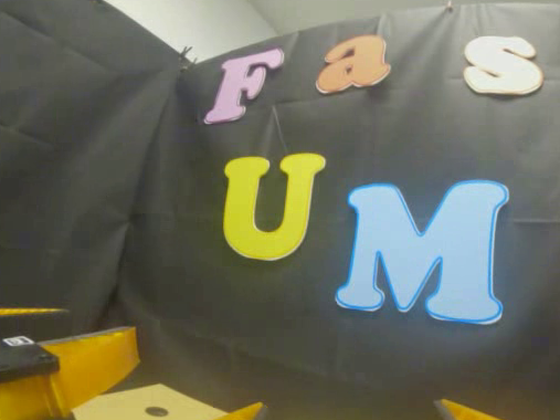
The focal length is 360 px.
Euclidean distance the surface at x=465, y=324 to the surface at x=428, y=60 (inches):
29.9
Euclidean distance the surface at x=52, y=274 to the surface at x=164, y=202 (inches):
19.5
Euclidean distance the surface at x=458, y=109 to the surface at x=515, y=71 (inches):
7.8
the surface at x=333, y=274 depth estimate (inches):
32.1
farther of the surface at x=52, y=274 and the surface at x=465, y=324:
surface at x=52, y=274
nearest to cam (the surface at x=164, y=202|the surface at x=515, y=71):
surface at x=515, y=71
the surface at x=458, y=109 range from camera (inches):
29.1
